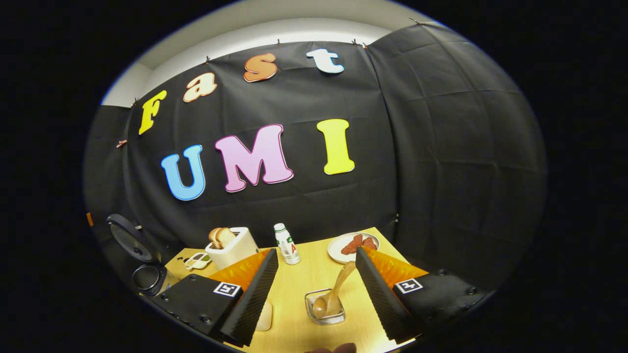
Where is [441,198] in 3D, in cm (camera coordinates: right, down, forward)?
(66.5, 11.1, 62.7)

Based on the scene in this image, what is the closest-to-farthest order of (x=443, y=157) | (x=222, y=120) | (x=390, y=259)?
(x=390, y=259)
(x=443, y=157)
(x=222, y=120)

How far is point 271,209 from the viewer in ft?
2.538

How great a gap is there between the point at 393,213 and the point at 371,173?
1.134 feet

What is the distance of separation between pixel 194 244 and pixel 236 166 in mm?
669

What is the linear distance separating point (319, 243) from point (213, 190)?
2.036 ft

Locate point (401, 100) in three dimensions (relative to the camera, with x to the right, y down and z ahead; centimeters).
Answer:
(50.7, -53.5, 71.7)

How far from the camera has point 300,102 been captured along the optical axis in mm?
735

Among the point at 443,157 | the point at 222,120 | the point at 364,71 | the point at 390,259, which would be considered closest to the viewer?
the point at 390,259

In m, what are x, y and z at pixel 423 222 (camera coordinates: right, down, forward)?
(0.635, 0.282, 0.740)

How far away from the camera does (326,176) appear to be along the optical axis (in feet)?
2.617

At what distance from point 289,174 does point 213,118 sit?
0.558m

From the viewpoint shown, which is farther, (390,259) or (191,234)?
(191,234)

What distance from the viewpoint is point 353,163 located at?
81.4 centimetres

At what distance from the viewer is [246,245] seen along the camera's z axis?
548 millimetres

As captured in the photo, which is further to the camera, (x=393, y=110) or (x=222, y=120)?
(x=393, y=110)

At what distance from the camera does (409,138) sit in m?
0.748

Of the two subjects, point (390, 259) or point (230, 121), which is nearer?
point (390, 259)

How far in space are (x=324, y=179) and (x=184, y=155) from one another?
0.814 m

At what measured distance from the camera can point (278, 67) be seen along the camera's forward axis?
68.9 centimetres

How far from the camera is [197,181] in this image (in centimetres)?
69.3

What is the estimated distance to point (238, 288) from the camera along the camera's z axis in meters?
0.064

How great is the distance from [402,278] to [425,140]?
2.794 feet
